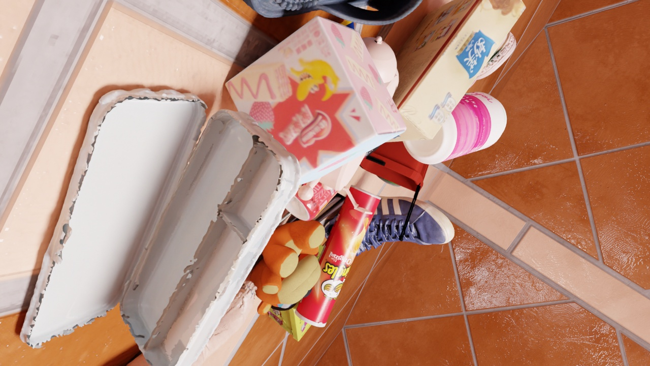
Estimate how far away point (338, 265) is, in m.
0.69
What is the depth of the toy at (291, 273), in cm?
66.6
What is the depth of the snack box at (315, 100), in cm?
36.4
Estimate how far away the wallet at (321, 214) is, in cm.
72.8
